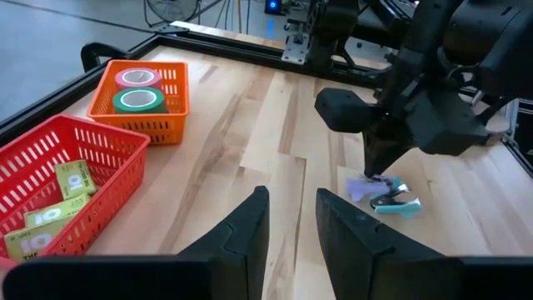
**Question:** how much do we shift the wrist sideways to center the fingers on the pink roll
Round it. Reply in plain English.
**Answer:** 9 inches left, roughly.

**Question:** find the forward offset of the pink roll from the fingertips along the approach axis
Round it. Reply in plain English.
**Answer:** 13 inches from the fingertips.

**Question:** up/down in my cam frame to face the pink roll
Reply in plain English.
**Answer:** Up, as the camera sees it.

